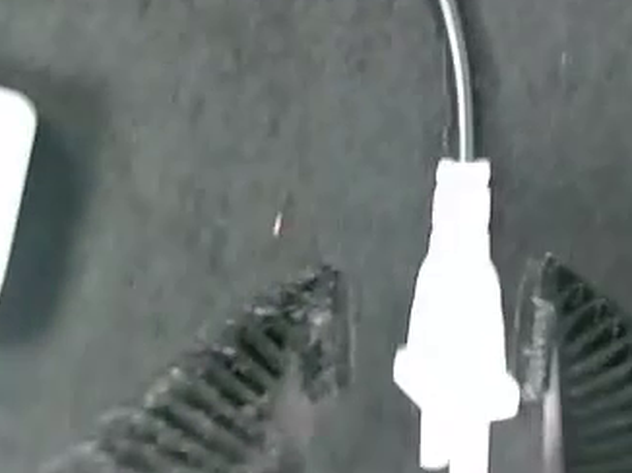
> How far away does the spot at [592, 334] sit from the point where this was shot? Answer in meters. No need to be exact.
0.11 m.
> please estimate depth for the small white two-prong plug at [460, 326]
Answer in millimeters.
136 mm.
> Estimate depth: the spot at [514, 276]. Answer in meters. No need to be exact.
0.14 m.
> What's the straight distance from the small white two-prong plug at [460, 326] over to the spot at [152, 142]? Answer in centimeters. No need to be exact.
6 cm.
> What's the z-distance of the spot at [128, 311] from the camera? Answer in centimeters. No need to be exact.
15 cm.
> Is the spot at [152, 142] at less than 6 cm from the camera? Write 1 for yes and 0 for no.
0
